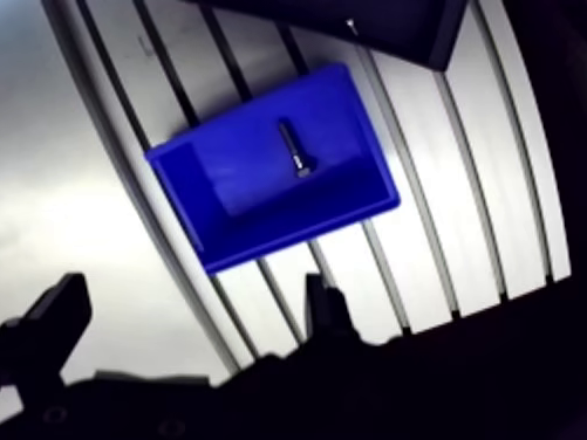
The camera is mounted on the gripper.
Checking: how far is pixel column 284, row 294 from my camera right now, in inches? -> About 16.1 in.
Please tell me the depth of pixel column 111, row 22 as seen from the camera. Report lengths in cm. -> About 33.8 cm.
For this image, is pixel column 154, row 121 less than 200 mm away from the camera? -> No.
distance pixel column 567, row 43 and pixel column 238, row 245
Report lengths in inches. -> About 51.0 in.
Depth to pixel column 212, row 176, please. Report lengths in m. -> About 0.377 m.
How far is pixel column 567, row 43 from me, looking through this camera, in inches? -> About 43.6 in.
